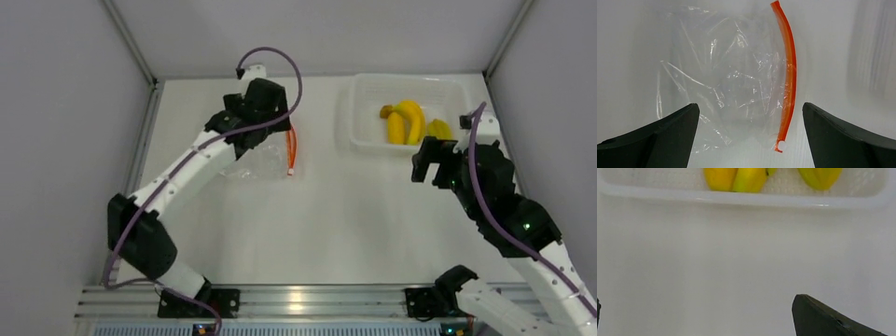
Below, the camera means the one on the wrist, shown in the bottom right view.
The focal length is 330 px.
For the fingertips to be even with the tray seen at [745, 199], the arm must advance 7.4 in.
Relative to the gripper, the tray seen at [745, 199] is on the right.
